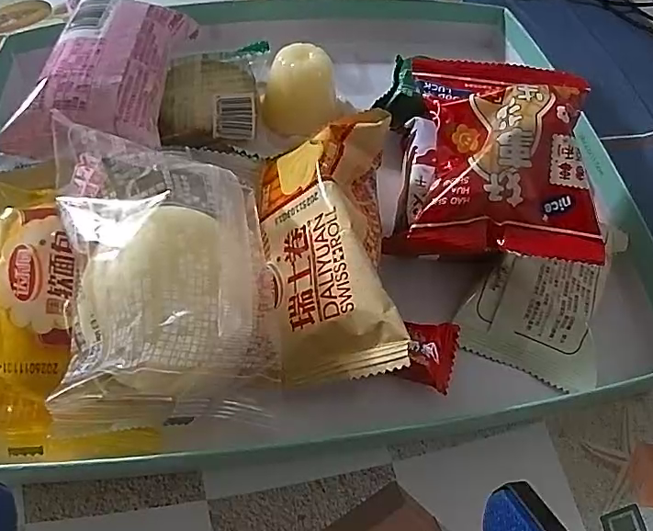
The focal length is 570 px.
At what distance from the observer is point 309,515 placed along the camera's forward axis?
0.18 metres

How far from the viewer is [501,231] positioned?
0.19 m

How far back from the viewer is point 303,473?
0.614ft

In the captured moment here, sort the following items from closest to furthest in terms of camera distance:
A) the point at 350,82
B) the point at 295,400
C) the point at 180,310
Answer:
the point at 180,310, the point at 295,400, the point at 350,82

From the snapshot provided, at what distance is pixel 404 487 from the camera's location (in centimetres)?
18.8

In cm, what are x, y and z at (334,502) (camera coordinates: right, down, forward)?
(0.4, 8.1, 18.2)

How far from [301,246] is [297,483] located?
0.08m

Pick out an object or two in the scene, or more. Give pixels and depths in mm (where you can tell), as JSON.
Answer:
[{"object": "Swiss roll pack", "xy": [327, 286], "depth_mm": 173}, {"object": "yellow bread pack", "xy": [23, 313], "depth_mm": 159}, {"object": "pink pack", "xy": [118, 74], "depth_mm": 193}, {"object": "green tray", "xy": [640, 258], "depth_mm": 232}, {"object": "clear-wrapped bun", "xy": [158, 286]}, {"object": "red pack", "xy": [501, 166], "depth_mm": 186}]

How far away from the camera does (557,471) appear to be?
7.72 inches

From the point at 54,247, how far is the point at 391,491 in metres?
0.14

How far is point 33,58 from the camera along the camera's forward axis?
10.44 inches

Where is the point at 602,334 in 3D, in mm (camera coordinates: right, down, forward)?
(122, 27, 227)

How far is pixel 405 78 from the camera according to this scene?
0.857 feet

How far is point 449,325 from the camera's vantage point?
20.2 cm

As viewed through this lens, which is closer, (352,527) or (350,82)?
(352,527)

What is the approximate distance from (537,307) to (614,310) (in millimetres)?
52

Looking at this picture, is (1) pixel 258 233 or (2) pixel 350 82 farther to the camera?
(2) pixel 350 82

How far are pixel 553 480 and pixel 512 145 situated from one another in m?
0.12
